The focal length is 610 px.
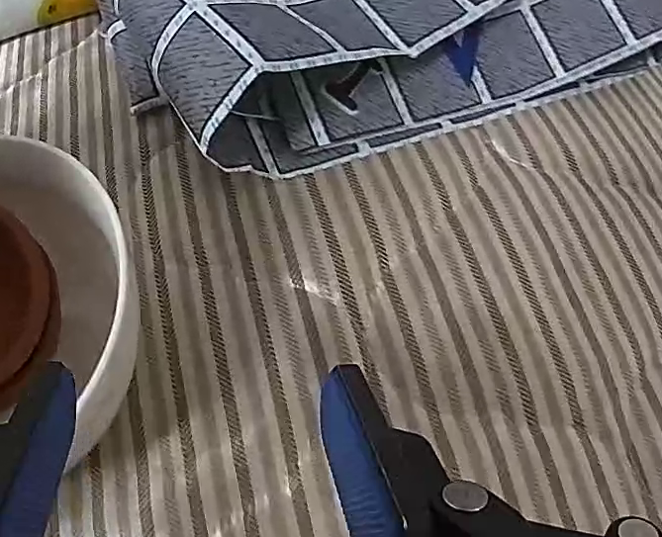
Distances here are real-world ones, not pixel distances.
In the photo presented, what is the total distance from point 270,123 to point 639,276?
0.531 ft

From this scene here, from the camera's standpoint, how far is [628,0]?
0.800 ft

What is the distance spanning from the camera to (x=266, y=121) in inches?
9.62

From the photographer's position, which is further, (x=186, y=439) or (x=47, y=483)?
(x=186, y=439)

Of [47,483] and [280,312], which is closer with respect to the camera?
[47,483]

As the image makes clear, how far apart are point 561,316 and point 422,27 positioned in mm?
131

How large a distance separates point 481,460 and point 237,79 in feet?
0.478

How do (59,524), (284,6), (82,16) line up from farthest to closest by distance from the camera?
1. (82,16)
2. (284,6)
3. (59,524)

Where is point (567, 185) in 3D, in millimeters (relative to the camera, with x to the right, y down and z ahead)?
(101, -32, 242)

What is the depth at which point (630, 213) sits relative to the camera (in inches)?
9.21

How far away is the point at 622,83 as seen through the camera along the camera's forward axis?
0.271 meters

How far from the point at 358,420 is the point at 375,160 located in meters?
0.158

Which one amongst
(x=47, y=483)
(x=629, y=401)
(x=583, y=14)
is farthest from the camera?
(x=583, y=14)

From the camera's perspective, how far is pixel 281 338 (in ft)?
0.679

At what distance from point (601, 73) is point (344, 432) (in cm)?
23.7

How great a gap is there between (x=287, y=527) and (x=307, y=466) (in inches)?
0.81

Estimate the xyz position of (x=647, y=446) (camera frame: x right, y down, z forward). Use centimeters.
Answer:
(11.3, 6.2, 18.6)

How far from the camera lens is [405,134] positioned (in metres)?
0.250

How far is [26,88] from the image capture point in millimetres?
273

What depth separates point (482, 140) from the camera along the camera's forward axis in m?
0.254

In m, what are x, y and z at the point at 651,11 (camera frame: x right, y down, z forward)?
(0.158, -0.113, 0.241)

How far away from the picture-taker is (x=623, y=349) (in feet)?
0.666

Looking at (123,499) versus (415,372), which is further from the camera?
(415,372)
